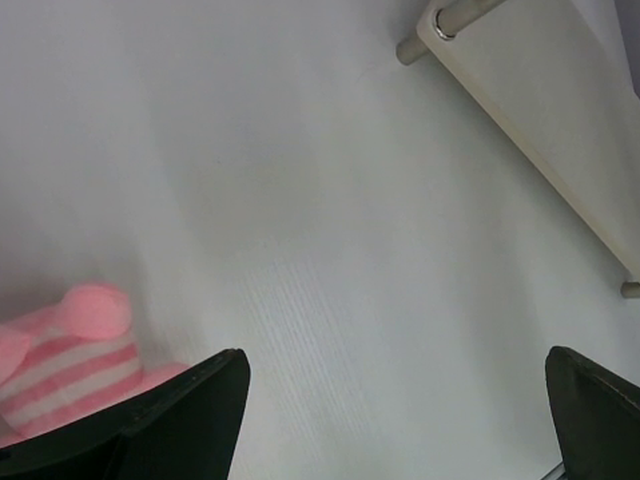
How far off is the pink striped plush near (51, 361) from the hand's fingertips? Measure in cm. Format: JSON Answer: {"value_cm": 25.7}
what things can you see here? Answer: a pink and white striped plush, a pale flat board-like object with rods through it, and two black gripper fingers on a whitish surface.
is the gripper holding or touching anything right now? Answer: nothing between the fingers
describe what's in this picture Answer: a wrist camera looks down at a whitish surface, with a pink striped soft toy at the lower left, a pale board with rods at the upper right, and dark gripper fingers at the bottom.
